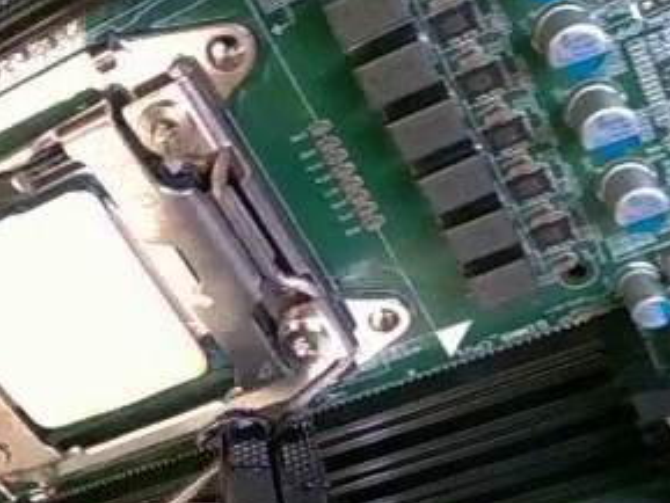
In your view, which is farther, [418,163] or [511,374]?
[511,374]

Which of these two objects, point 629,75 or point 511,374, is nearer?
point 629,75

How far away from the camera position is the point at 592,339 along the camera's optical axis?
0.162 m

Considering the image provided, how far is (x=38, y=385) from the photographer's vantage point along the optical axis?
16.1 cm

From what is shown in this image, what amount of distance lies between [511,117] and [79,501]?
0.116m

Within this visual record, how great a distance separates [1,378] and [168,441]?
0.113ft

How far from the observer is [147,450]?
178 millimetres

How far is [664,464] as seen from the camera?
162 mm

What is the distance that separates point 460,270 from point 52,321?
0.228 feet

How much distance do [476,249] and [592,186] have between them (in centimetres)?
2.1

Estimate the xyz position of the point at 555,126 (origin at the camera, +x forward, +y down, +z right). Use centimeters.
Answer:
(14.3, -1.9, 3.3)

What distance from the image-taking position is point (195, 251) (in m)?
0.146

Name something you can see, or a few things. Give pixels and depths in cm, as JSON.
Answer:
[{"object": "cpu", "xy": [61, 302], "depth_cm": 15.1}]

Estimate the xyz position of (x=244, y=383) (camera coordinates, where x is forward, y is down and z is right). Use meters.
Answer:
(0.161, 0.023, -0.016)

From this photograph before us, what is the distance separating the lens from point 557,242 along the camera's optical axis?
0.154 metres

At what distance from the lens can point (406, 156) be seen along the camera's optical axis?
0.453 ft

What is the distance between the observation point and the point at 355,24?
0.412ft

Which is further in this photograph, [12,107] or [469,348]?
[469,348]
